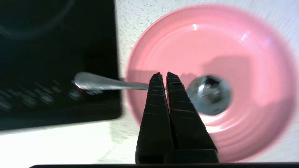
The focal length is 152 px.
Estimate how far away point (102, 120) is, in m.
0.216
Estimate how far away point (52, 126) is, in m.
0.227
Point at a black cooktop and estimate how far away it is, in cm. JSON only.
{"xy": [56, 58], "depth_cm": 24.3}
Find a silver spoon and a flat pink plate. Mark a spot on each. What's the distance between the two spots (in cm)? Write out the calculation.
Silver spoon: at (209, 94), depth ≈ 20.2 cm
Flat pink plate: at (245, 46), depth ≈ 20.6 cm
Difference in the image plane ≈ 8.3 cm
Depth difference = 20.6 - 20.2 = 0.4 cm
Total distance = √(difference in the image plane² + depth difference²) = √(8.3² + 0.4²) = 8.3 cm
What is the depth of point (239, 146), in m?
0.184
